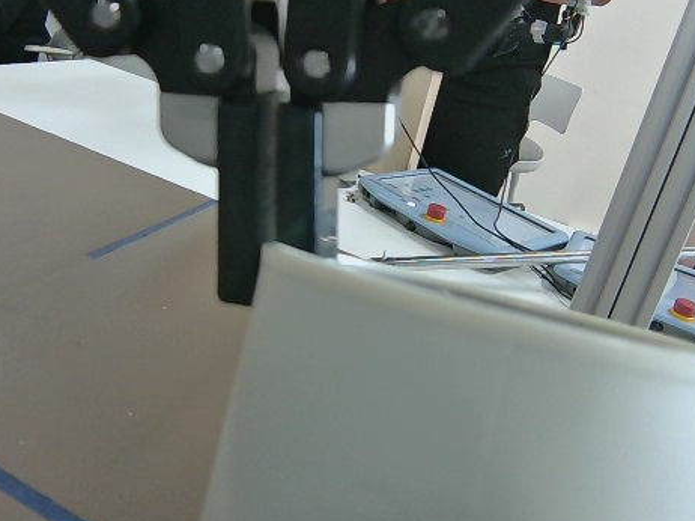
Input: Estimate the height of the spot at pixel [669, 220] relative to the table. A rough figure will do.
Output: 15 centimetres
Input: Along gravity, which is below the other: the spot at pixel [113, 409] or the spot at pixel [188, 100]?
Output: the spot at pixel [113, 409]
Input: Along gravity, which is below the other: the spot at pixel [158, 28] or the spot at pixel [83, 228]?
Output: the spot at pixel [83, 228]
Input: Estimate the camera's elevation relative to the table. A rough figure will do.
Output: 28 centimetres
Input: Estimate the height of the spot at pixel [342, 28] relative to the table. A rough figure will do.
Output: 27 centimetres
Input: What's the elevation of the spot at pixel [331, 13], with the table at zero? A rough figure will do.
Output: 27 centimetres
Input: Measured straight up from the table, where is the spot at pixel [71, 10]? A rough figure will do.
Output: 26 centimetres
